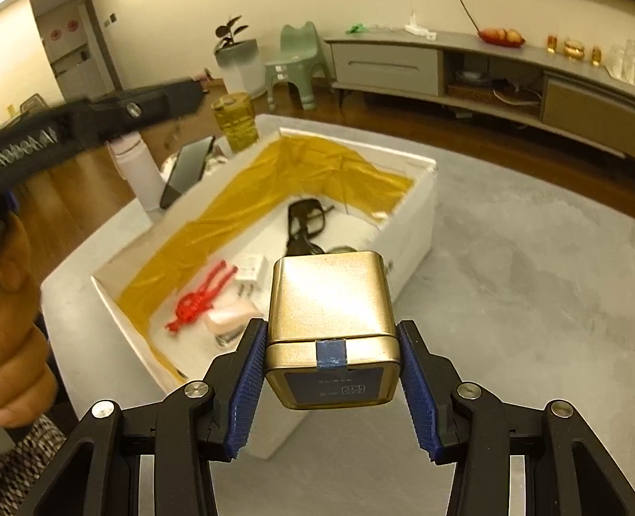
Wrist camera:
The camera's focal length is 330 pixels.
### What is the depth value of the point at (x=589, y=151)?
Roughly 44.5in

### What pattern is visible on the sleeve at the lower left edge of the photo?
The sleeve has a mottled pattern of dark and light flecks.

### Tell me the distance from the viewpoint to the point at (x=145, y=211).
Roughly 22.8in

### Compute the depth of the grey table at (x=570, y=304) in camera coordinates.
Roughly 11.2in

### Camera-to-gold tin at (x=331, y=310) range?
Roughly 4.4in

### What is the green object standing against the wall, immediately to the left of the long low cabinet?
It is a small plastic chair.

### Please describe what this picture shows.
A gripper holds a gold tin above a table bearing an open box of small items, with a living area in the background.

